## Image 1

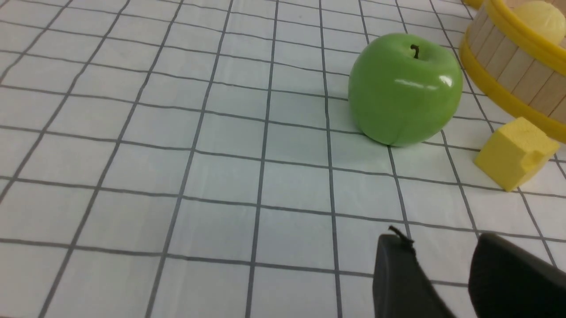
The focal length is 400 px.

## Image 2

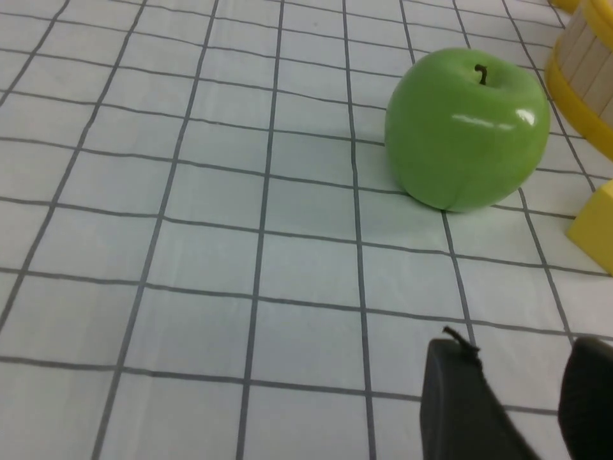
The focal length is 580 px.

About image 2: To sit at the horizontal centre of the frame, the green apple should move left.
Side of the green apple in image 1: right.
